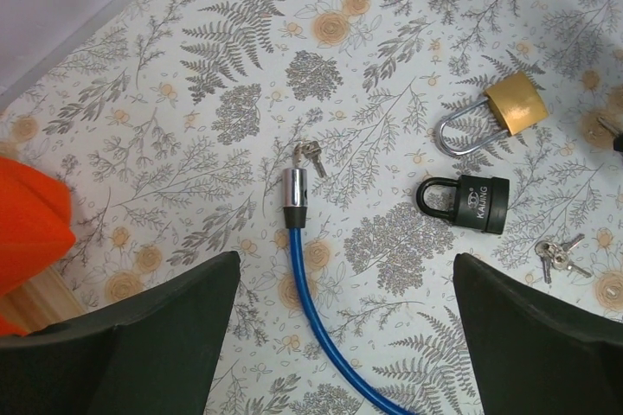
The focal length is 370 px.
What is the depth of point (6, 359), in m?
0.05
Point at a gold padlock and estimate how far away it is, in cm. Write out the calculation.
Pixel: (510, 97)
Edge pixels: (439, 143), (537, 92)
Size in pixels = sqrt((537 - 439)^2 + (143 - 92)^2) = 110 px
Real size ≈ 11.4 cm
Distance = focal length * real size / size in pixels = 370 * 11.4 / 110 = 38.3 cm
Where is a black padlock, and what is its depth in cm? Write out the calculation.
Pixel: (478, 212)
Edge pixels: (416, 194), (507, 207)
Size in pixels = sqrt((507 - 416)^2 + (207 - 194)^2) = 92 px
Real size ≈ 8.8 cm
Distance = focal length * real size / size in pixels = 370 * 8.8 / 92 = 35.4 cm
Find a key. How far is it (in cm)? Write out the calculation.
Pixel: (312, 150)
Edge pixels: (308, 144), (325, 176)
Size in pixels = sqrt((325 - 308)^2 + (176 - 144)^2) = 36 px
Real size ≈ 3.9 cm
Distance = focal length * real size / size in pixels = 370 * 3.9 / 36 = 40.1 cm
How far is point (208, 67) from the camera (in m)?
0.41
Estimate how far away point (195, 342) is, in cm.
10.9
